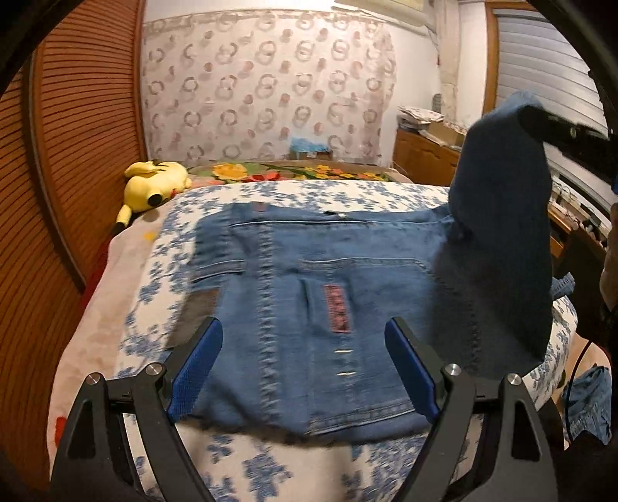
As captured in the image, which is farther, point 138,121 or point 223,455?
point 138,121

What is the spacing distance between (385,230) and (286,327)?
0.552ft

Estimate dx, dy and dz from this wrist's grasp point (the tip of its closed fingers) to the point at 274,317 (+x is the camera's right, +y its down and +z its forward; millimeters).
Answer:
(-21, 10, 48)

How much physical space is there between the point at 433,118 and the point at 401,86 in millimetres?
452

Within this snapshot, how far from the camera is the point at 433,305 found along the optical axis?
7.40 inches

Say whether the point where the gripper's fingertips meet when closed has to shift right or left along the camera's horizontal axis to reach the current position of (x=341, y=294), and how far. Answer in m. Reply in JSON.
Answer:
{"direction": "right", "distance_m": 0.034}

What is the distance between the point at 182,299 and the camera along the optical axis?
21.4 centimetres

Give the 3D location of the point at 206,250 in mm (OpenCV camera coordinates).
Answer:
(-98, -10, 231)

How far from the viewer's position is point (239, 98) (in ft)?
5.160

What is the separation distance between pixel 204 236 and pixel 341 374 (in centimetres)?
18.9

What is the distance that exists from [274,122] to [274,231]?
1.900 metres

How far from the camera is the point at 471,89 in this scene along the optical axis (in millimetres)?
1241

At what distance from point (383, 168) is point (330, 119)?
2.476 feet

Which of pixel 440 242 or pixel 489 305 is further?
pixel 440 242

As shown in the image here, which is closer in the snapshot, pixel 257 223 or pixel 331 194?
pixel 257 223

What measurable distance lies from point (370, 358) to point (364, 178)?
125.1 centimetres

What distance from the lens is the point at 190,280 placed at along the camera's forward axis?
9.20 inches

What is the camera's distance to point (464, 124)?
1.460 m

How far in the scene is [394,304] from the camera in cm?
19.3

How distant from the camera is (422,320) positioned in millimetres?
179

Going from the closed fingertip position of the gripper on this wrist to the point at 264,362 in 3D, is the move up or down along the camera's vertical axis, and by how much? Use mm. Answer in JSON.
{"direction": "down", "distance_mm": 34}

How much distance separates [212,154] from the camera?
1.817 m

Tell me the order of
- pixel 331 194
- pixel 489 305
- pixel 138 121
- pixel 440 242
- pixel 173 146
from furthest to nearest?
1. pixel 173 146
2. pixel 138 121
3. pixel 331 194
4. pixel 440 242
5. pixel 489 305

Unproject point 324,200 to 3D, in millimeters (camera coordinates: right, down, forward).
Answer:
(36, -97, 385)

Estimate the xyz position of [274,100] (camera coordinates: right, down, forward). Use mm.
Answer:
(-226, -1299, 1641)

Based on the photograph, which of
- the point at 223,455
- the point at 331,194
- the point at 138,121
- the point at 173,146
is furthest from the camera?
the point at 173,146

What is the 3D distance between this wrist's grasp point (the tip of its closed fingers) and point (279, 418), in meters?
0.063
